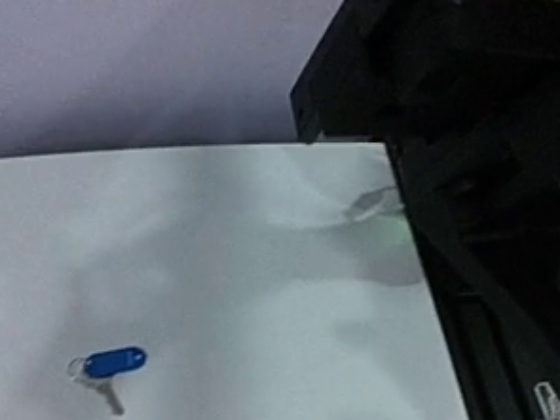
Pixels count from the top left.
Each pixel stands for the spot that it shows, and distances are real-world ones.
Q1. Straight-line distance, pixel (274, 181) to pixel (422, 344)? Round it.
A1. 25 cm

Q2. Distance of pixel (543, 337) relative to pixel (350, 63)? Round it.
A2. 7 cm

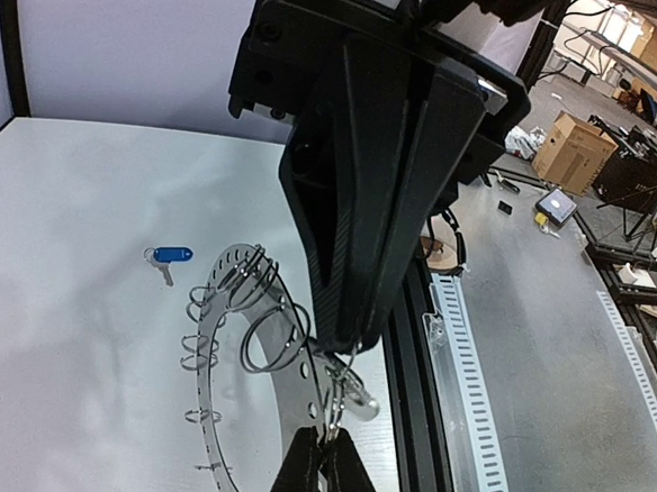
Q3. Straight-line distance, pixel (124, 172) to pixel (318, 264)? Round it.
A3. 55 cm

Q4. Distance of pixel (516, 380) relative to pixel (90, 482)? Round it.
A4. 49 cm

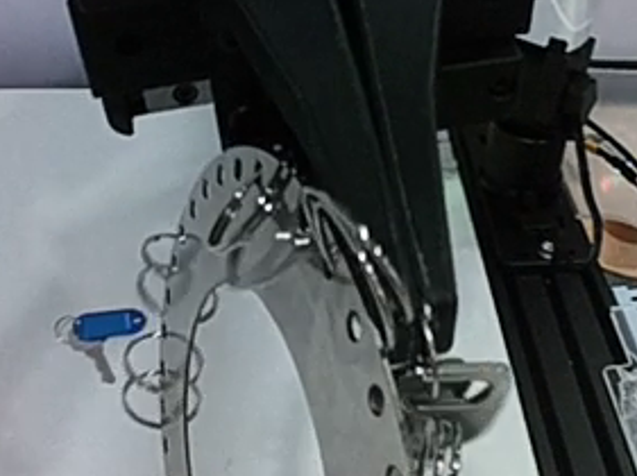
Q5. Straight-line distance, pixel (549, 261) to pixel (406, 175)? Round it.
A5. 46 cm

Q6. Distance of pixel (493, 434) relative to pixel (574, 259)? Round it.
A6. 17 cm

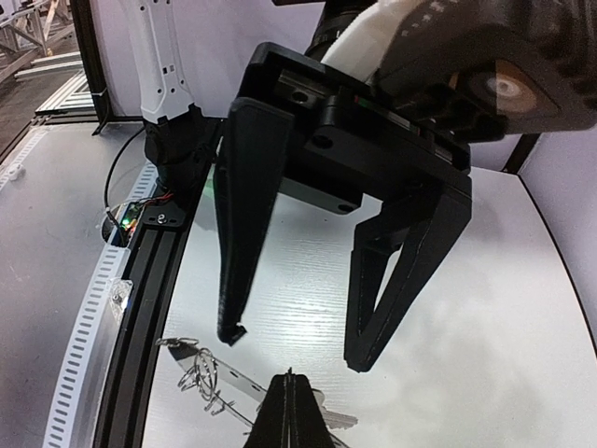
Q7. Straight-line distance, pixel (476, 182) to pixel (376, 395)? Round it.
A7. 50 cm

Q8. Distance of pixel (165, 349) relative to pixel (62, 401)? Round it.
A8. 15 cm

